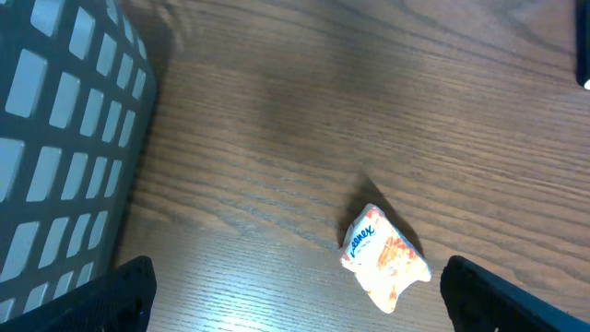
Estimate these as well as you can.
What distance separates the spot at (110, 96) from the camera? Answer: 7.1 in
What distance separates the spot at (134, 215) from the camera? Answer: 10.1 in
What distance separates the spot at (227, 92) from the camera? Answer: 10.6 in
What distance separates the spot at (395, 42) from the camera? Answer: 10.8 in
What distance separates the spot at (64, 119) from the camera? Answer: 5.7 in
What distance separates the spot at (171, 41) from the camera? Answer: 10.7 in
